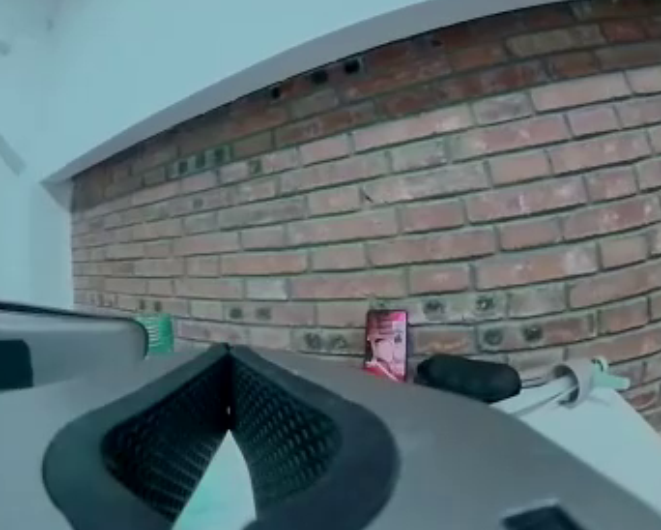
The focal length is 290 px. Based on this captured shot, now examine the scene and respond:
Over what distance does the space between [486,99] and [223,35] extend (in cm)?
57.9

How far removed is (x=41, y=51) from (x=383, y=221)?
178.5 cm

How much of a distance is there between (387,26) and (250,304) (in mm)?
667

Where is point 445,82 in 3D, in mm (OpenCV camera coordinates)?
(257, -349, 538)

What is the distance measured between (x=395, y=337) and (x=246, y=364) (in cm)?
51.8

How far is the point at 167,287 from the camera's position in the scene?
2.546 ft

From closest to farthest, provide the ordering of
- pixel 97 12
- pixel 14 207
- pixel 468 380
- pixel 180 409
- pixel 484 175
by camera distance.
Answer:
1. pixel 180 409
2. pixel 468 380
3. pixel 484 175
4. pixel 97 12
5. pixel 14 207

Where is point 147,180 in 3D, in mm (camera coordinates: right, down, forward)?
(-572, -256, 771)

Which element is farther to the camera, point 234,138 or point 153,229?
point 153,229

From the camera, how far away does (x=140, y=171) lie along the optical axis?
780mm

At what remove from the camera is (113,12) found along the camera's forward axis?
0.590m

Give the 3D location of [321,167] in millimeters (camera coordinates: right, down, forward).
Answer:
(-12, -210, 623)

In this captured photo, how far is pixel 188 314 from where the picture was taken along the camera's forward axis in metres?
0.756

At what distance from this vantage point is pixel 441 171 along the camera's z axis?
56.3 centimetres

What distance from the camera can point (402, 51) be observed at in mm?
547

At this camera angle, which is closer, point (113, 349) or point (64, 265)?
point (113, 349)

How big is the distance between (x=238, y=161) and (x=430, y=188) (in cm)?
44.7

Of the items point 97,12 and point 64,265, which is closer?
point 97,12

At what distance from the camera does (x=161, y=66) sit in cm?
54.8

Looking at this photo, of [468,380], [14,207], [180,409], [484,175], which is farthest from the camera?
[14,207]

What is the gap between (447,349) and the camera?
591mm

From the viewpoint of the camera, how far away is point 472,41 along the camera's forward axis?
0.510 m

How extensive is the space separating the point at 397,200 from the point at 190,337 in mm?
639
